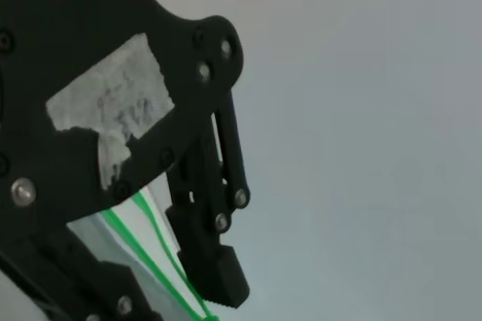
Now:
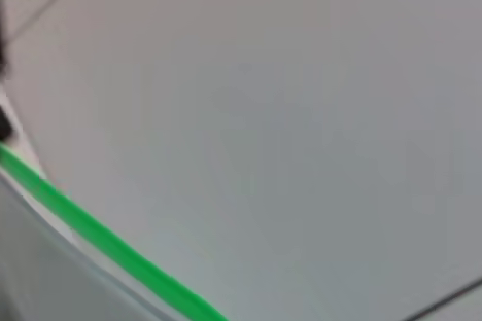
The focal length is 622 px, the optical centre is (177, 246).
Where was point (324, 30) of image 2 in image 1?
[438, 29]
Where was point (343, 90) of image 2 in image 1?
[457, 91]
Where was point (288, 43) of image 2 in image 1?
[398, 42]
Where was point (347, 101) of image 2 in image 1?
[461, 103]
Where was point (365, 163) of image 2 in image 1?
[480, 169]
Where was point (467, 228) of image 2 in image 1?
out of view
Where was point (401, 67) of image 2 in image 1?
out of view
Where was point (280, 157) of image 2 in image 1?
[385, 161]
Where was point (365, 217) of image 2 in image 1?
[478, 227]
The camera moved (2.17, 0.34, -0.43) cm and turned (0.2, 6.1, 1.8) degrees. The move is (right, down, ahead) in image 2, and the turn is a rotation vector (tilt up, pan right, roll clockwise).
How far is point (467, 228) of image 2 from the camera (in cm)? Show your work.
Same point in image 1: out of view, so can't triangulate
Depth: about 40.2 cm
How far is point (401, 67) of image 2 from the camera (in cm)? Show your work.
Same point in image 1: out of view, so can't triangulate
Depth: about 43.3 cm
